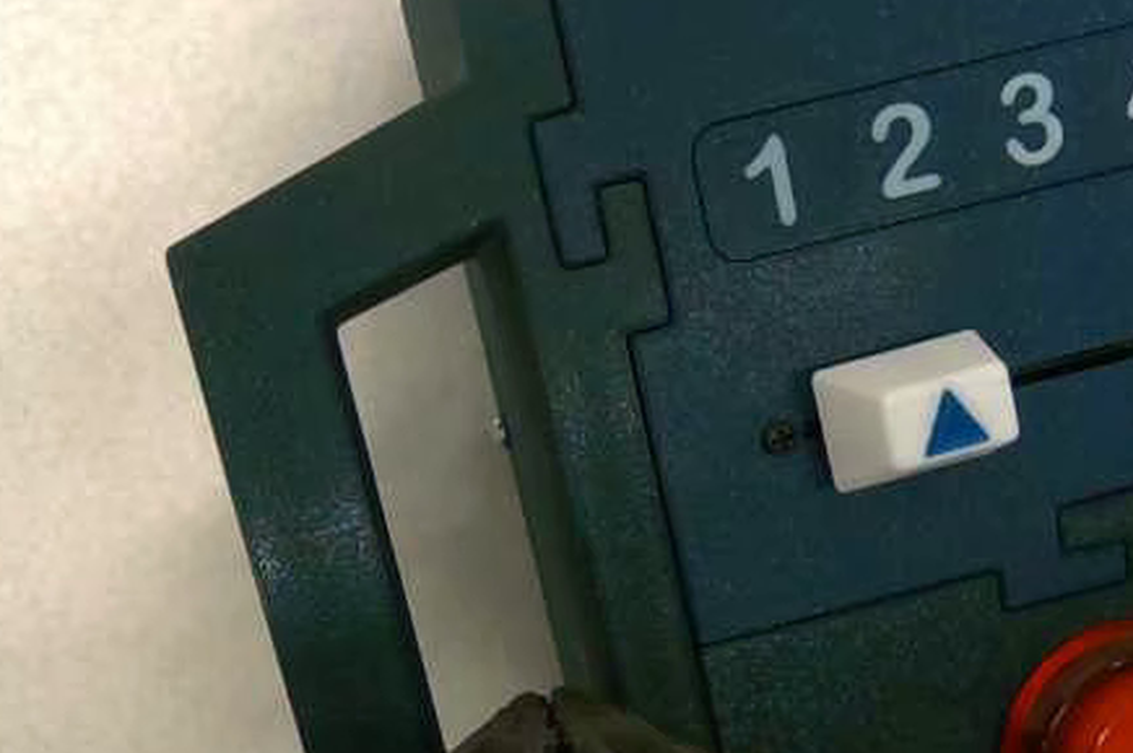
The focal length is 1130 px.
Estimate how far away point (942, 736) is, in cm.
13.7
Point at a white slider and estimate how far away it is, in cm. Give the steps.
Position in the image: (916, 406)
Opposite edges: (822, 434), (1012, 383)
Size in the image = √((1012 - 822)² + (434 - 383)²) = 197 px
Physical size ≈ 2.0 cm
Distance = focal length × physical size / size in the image = 1130 × 2.0 / 197 = 11.5 cm
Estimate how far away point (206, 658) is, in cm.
21.8
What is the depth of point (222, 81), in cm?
20.3
